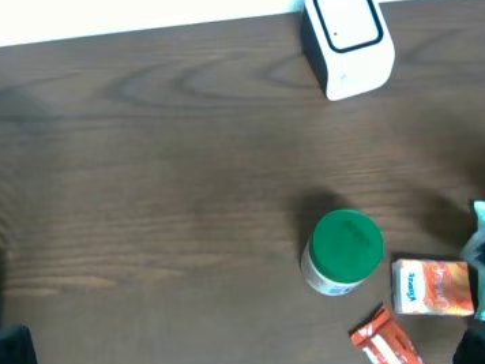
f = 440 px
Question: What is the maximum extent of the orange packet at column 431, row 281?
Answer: Approximately 76 mm

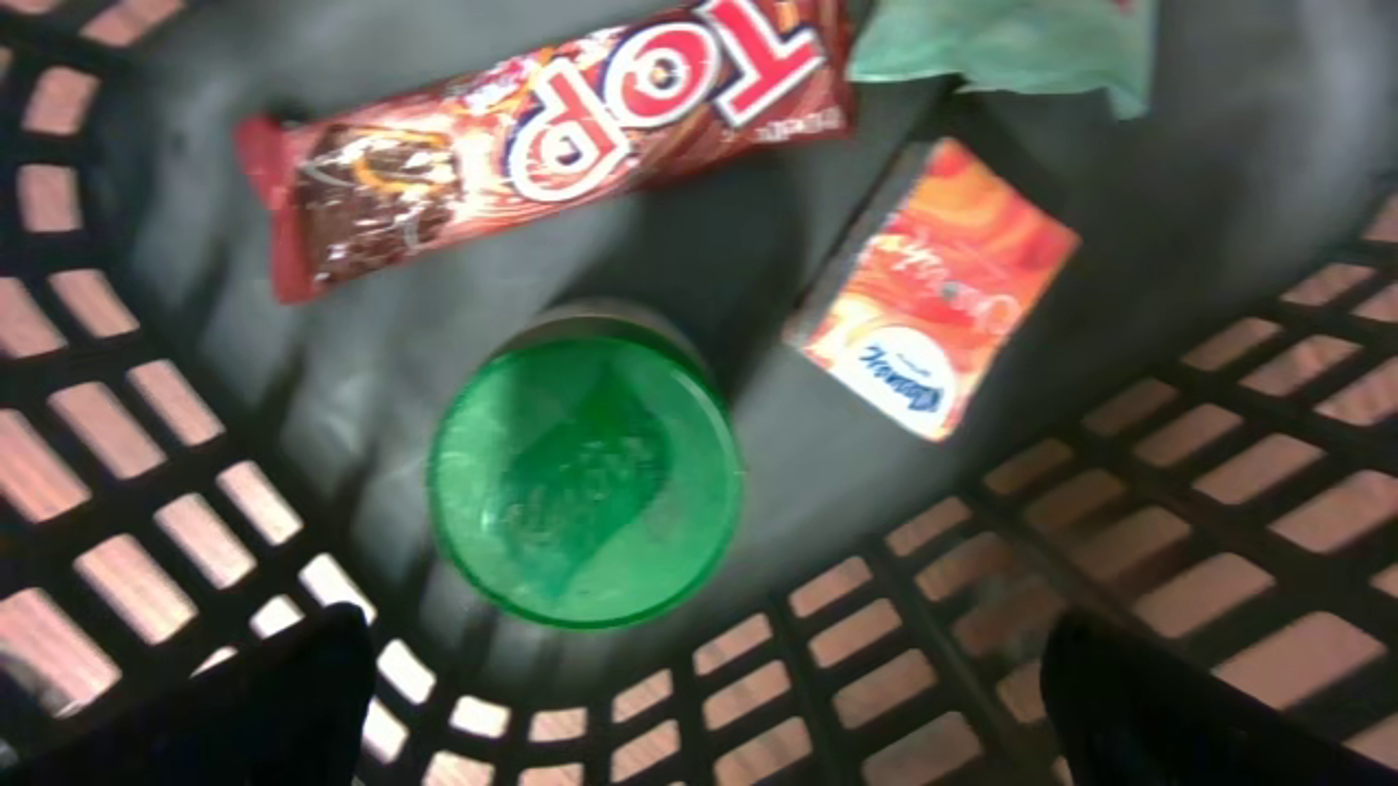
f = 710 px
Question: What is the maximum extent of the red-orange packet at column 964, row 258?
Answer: Approximately 71 mm

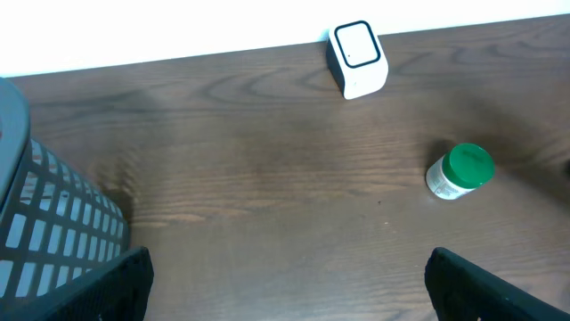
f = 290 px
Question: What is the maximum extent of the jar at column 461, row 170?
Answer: Approximately 100 mm

